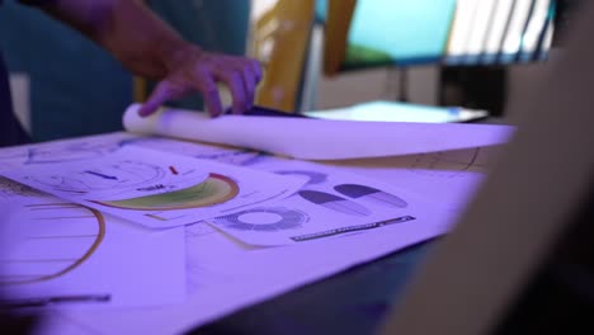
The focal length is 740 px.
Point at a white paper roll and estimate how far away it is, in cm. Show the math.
Location: (317, 135)
Endpoints: (127, 127), (508, 138)
Span in the image = √((508 - 127)² + (138 - 127)²) = 381 px
True span ≈ 55.0 cm
Distance = focal length × true span / span in the image = 740 × 55.0 / 381 = 106.8 cm
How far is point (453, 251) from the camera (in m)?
0.510
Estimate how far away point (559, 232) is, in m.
0.482
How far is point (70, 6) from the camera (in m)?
1.558
